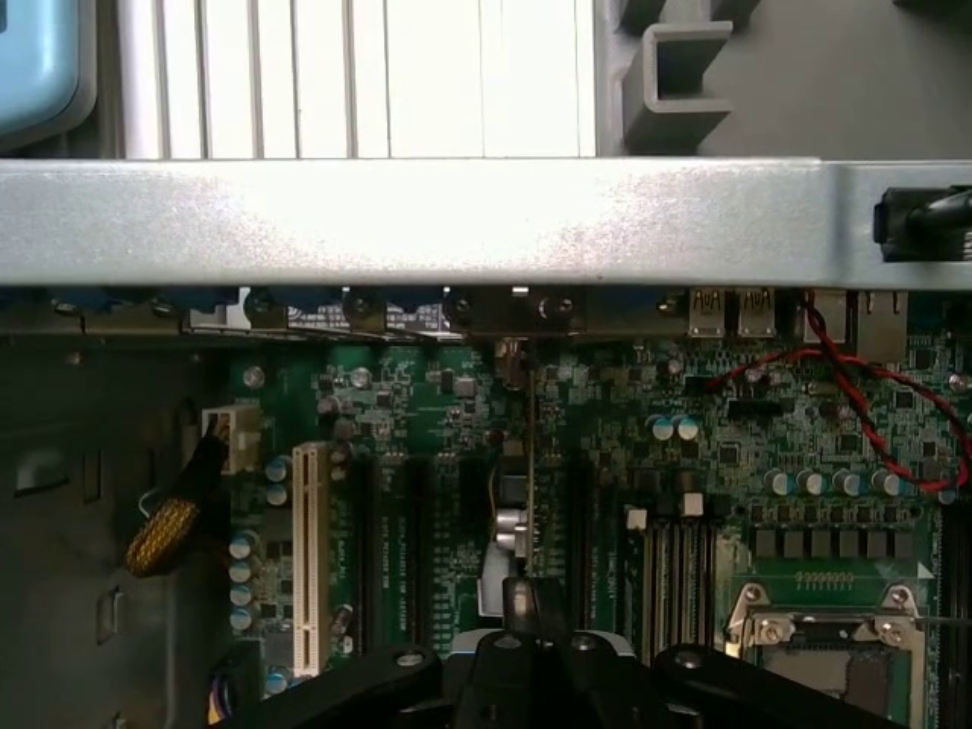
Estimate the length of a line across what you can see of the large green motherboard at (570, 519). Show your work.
Real size ≈ 27.4 cm
Opposite edges: (233, 501), (938, 539)
Size in the image = √((938 − 233)² + (539 − 501)²) = 706 px
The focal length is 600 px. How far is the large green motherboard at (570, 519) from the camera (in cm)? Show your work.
Distance from the camera = focal length × real size / size in the image = 600 × 27.4 / 706 = 23.3 cm
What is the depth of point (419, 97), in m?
0.24
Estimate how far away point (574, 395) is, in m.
0.23
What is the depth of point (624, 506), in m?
0.23
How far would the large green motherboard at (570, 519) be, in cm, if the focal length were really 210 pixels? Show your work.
Distance from the camera = focal length × real size / size in the image = 210 × 27.4 / 706 = 8.2 cm
